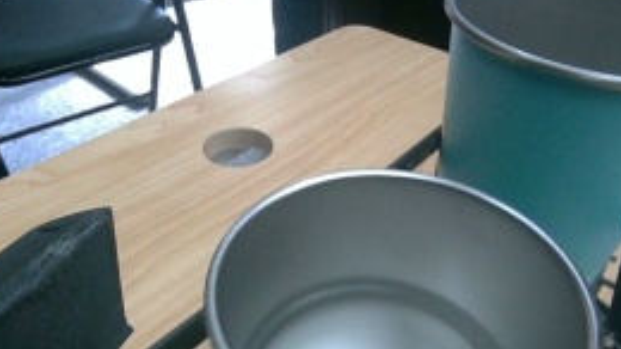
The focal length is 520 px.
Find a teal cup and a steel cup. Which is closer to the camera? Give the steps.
Teal cup: pixel (576, 127), depth: about 12.6 cm
Steel cup: pixel (402, 333), depth: about 16.0 cm
Comparison: 12.6 < 16.0
Answer: teal cup
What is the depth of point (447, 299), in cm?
15.0
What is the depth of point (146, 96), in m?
1.508
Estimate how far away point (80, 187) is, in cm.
33.4
